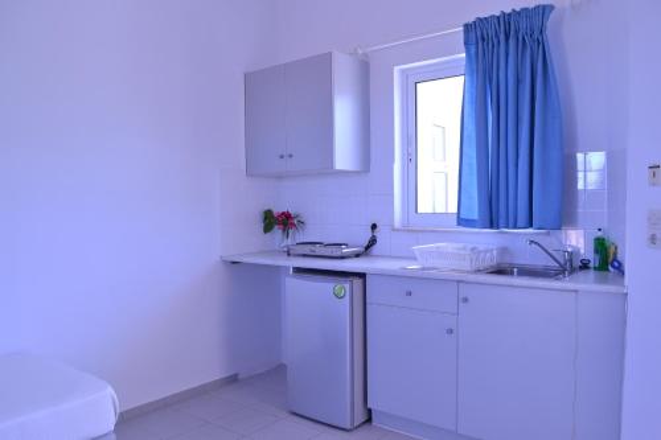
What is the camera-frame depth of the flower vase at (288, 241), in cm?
378.3
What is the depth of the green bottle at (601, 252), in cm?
239.6
